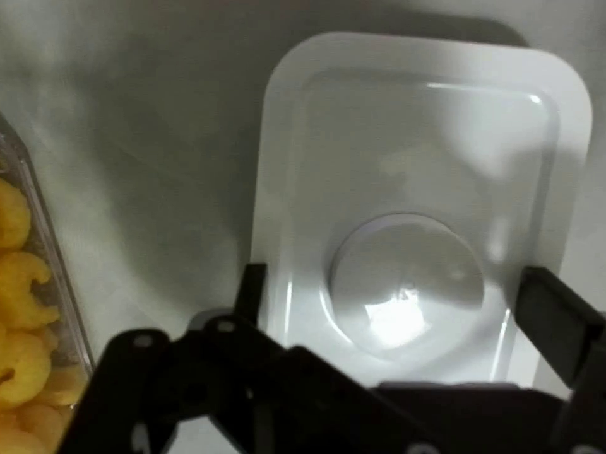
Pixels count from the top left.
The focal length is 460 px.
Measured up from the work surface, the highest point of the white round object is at 28 millimeters.
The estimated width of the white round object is 56 millimeters.
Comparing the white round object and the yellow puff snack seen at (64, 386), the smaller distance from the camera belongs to the white round object.
